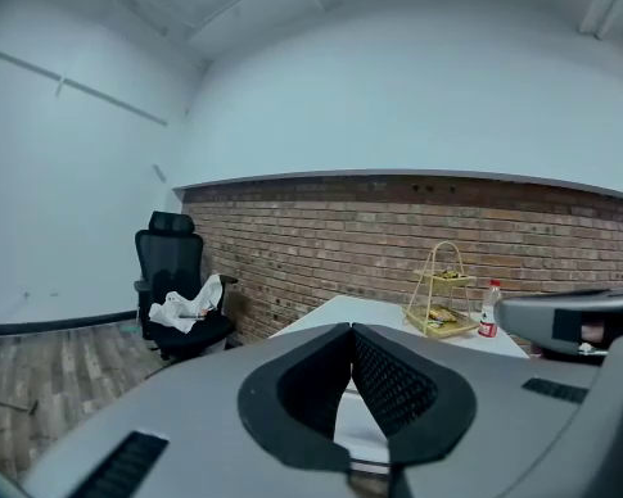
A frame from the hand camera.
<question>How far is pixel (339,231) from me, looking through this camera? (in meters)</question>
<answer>1.06 meters</answer>
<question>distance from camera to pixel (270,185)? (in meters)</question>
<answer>1.30 meters</answer>
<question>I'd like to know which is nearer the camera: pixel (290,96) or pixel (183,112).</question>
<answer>pixel (290,96)</answer>
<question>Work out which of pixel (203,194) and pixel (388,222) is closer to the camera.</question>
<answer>pixel (388,222)</answer>
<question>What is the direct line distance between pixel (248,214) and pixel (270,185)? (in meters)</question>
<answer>0.28 meters</answer>
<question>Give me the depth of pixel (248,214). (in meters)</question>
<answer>1.41 meters</answer>
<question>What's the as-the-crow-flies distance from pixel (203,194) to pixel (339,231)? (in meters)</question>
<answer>1.41 meters</answer>
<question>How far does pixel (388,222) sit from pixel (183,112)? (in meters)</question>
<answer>2.44 meters</answer>
